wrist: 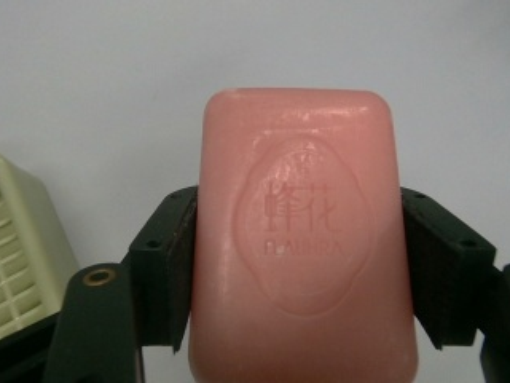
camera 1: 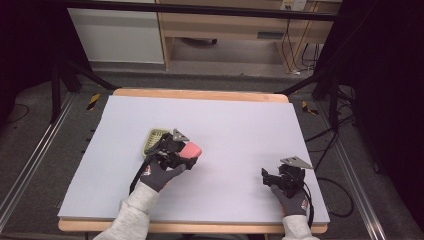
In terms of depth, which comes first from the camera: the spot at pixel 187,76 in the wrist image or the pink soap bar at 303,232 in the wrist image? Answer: the pink soap bar at 303,232 in the wrist image
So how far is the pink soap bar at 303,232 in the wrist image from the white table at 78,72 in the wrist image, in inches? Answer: Straight line: 8.5 in.
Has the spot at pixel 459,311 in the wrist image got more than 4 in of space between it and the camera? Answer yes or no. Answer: no
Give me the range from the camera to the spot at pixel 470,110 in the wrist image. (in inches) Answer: 8.8 in, roughly.
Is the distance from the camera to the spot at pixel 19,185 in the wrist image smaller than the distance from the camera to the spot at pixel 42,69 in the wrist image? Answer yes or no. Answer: yes
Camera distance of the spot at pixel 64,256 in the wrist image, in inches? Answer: Looks like 6.6 in.
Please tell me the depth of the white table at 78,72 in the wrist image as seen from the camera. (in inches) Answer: About 9.0 in.
